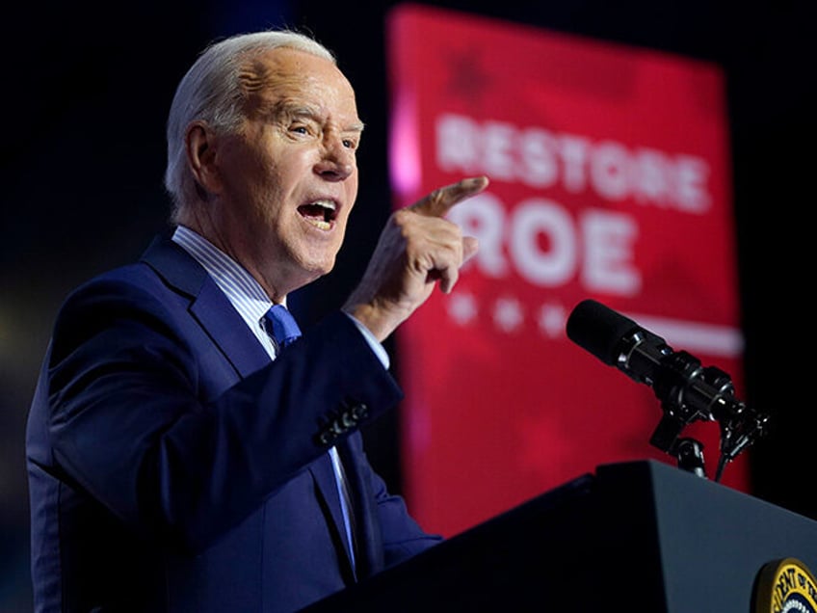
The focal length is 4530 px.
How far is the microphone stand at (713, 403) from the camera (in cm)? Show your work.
Edge pixels: (658, 358), (758, 439)
Real size: about 11.7 cm
Size in pixels = sqrt((758 - 658)^2 + (439 - 358)^2) = 129 px
Distance = focal length * real size / size in pixels = 4530 * 11.7 / 129 = 410.9 cm
